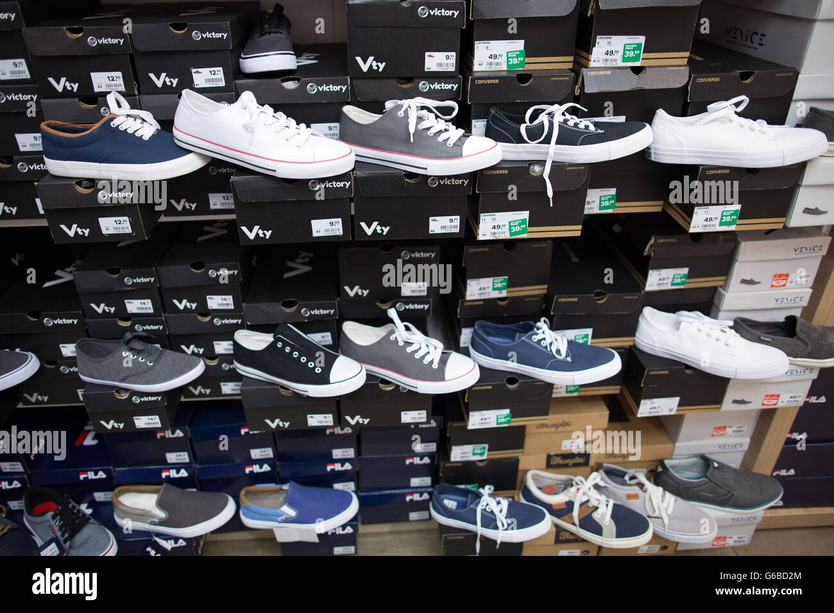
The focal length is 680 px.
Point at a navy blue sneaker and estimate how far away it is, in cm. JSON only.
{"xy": [116, 147], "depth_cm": 109.1}
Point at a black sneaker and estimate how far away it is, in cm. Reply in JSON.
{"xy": [296, 362], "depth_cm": 122.9}
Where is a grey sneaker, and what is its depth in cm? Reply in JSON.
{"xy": [416, 138], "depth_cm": 110.9}
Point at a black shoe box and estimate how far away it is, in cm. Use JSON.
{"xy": [292, 204], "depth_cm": 113.1}
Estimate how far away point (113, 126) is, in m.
1.093
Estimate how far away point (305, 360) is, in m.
1.227
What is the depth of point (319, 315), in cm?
127.5
